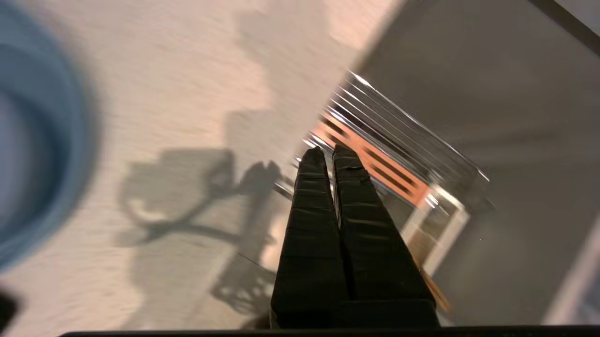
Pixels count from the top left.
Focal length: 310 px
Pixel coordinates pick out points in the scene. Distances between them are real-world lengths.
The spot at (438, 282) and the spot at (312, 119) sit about 41.6 cm from each other.
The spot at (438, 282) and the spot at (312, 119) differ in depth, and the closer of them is the spot at (312, 119).
